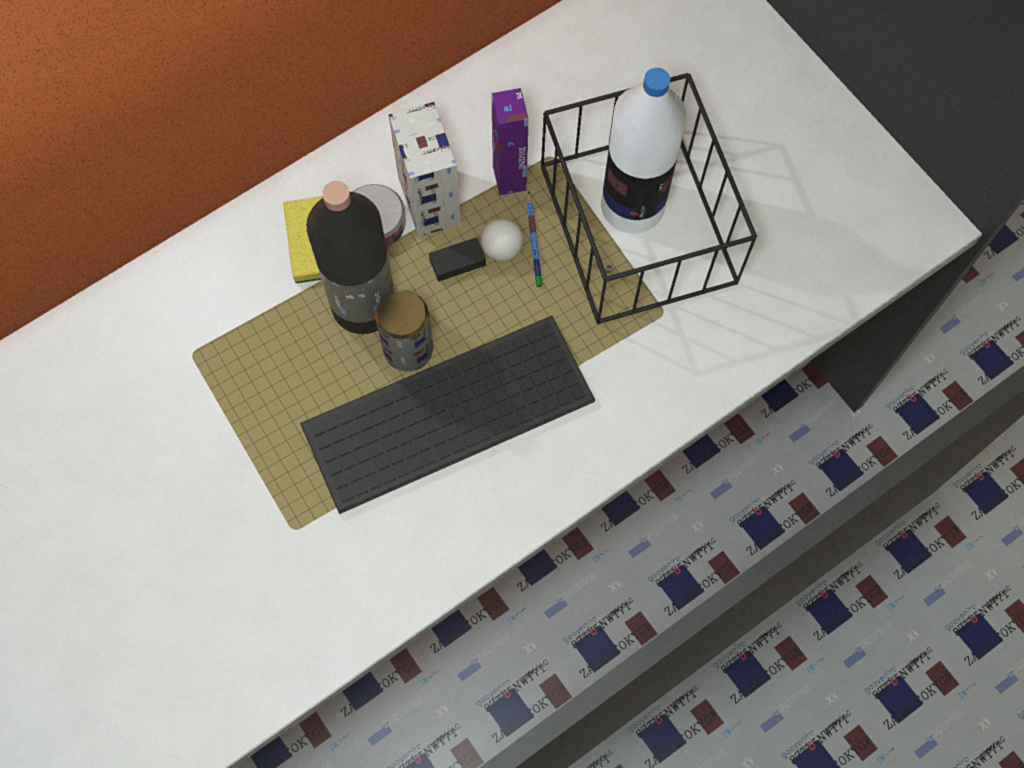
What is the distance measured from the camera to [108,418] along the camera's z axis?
1.71m

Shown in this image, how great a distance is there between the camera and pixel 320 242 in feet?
5.01

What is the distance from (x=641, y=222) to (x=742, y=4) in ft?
1.33

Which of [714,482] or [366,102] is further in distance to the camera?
[714,482]

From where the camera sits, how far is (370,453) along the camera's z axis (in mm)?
1681

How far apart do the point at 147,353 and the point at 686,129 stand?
79.9 centimetres

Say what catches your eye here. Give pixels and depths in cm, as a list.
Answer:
- can (404,330): 162.2 cm
- box (426,168): 164.9 cm

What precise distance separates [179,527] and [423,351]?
377mm

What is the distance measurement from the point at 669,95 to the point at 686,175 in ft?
0.96

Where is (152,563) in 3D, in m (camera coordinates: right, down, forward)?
(-0.447, 0.223, 1.646)

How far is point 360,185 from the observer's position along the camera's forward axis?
1827 mm

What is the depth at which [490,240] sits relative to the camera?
5.721ft

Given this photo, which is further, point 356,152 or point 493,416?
point 356,152

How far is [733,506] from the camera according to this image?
2.43 m

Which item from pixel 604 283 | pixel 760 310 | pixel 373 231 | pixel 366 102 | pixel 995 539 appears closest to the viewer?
pixel 373 231

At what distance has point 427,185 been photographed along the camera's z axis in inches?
65.98

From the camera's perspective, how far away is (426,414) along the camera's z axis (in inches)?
66.76

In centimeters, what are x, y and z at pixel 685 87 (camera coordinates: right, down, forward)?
(22.9, -39.2, 175.1)
